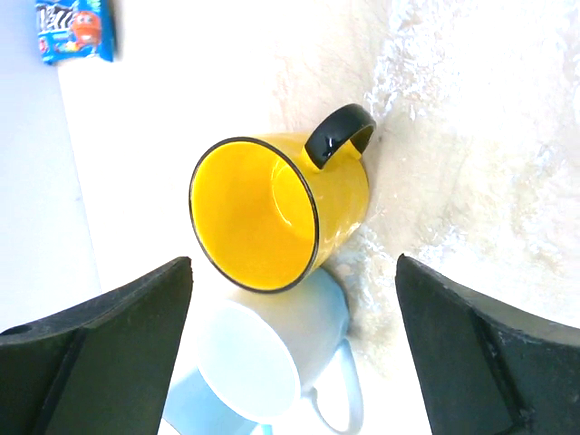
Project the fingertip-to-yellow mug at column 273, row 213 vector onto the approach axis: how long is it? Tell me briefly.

Roughly 10 cm ahead of the tips.

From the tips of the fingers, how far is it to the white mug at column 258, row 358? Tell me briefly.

My estimate: 15 cm.

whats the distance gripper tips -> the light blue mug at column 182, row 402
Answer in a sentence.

The fingertips are 19 cm from the light blue mug at column 182, row 402.

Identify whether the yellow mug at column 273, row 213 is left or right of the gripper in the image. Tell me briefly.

Looks like left.

